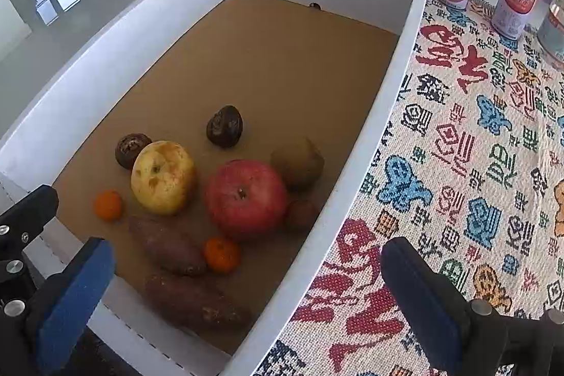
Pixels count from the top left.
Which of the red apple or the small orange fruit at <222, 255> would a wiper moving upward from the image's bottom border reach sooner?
The small orange fruit
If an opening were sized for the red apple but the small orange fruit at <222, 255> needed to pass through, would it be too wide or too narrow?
Too wide
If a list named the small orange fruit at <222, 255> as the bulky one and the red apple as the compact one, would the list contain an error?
Yes
